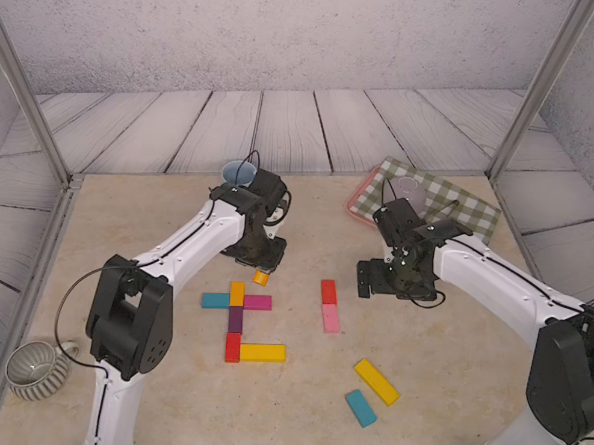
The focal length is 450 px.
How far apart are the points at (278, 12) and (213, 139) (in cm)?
36.6
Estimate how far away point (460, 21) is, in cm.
95.5
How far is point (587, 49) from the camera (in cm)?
93.0
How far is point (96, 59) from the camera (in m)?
1.01
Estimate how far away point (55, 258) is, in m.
1.08
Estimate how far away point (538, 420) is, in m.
0.50
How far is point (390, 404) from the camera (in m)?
0.85
